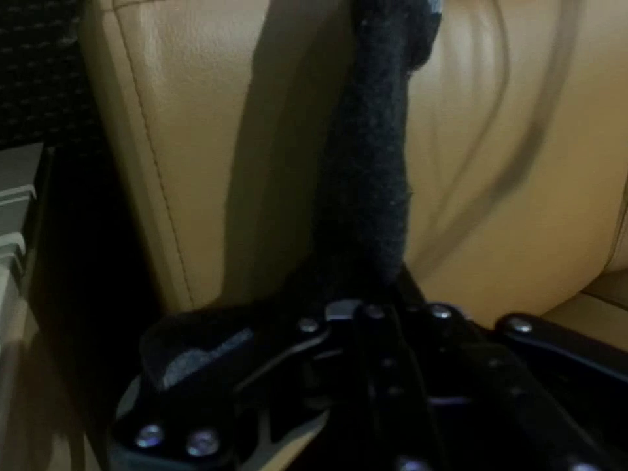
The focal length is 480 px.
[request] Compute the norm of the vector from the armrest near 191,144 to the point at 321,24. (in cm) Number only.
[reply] 6.8
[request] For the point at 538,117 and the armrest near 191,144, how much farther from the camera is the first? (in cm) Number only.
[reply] 38.1
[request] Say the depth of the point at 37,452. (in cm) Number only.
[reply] 23.1
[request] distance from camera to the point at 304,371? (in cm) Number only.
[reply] 11.7
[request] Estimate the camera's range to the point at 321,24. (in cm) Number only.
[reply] 18.6
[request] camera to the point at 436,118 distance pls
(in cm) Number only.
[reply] 49.7
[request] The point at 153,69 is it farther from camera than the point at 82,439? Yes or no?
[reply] No
